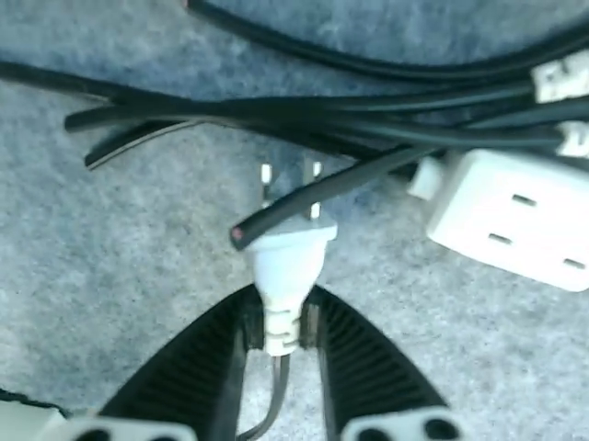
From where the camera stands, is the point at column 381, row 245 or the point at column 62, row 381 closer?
The point at column 381, row 245
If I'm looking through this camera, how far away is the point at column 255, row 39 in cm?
11.2 centimeters
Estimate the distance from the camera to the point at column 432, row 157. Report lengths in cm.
12.0 centimeters
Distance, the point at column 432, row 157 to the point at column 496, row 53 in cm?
3.3 centimeters
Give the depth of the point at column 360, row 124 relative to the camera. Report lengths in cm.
11.0 centimeters
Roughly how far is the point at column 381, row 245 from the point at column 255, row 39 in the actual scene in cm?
7.5 centimeters
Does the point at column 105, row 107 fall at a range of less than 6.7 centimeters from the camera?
Nope
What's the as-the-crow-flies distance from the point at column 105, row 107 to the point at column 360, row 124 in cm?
7.2 centimeters
